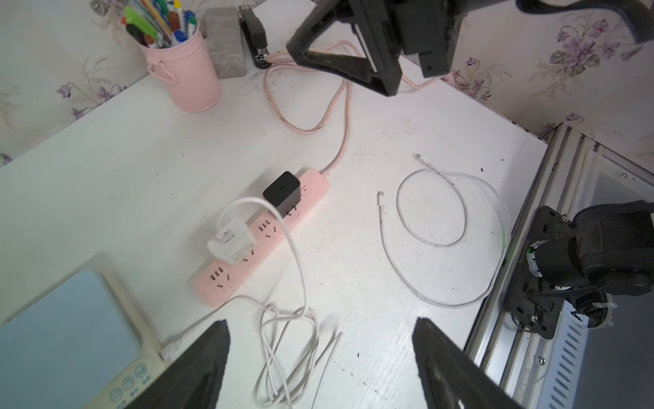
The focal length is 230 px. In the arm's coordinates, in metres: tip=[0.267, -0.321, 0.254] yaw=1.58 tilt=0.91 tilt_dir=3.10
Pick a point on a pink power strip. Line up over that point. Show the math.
Pink power strip: pixel (221, 278)
Spot straight below the gripper: (311, 320)
Offset right in the image ≈ -0.120 m
Offset up in the image ≈ 0.047 m
Image right, in the arm's axes = (cos(yaw), sin(yaw)) = (cos(1.58), sin(1.58)) = (-0.009, 1.000)
Image up, in the arm's axes = (-sin(yaw), cos(yaw)) = (-1.000, -0.009)
Move = offset right × image right + offset up × image up = -0.120 × (-0.009, 1.000) + 0.047 × (-1.000, -0.009) = (-0.046, -0.120) m
Goal = tip + move = (0.267, -0.321) + (-0.046, -0.120) = (0.221, -0.441) m
Distance to move = √((-0.046)² + (-0.120)²) = 0.129 m
Lined up before the move (within 0.02 m)? 0.129 ≥ 0.02, so no
